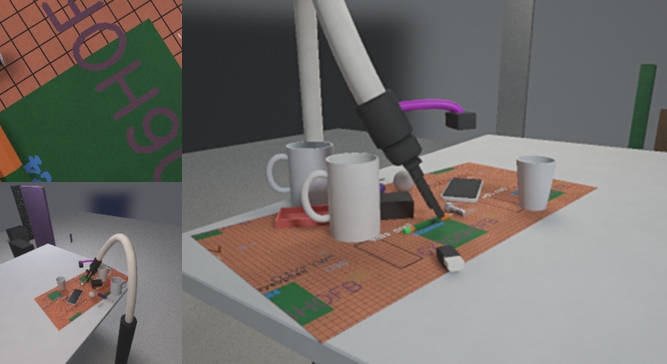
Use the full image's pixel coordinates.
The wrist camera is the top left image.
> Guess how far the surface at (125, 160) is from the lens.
Close to 15.0 cm.
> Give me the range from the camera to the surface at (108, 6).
15.1 cm, roughly.
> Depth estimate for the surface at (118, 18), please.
Roughly 15.2 cm from the viewpoint.
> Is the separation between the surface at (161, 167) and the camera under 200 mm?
yes
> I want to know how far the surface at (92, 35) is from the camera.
15.0 cm.
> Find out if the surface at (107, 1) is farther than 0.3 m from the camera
no
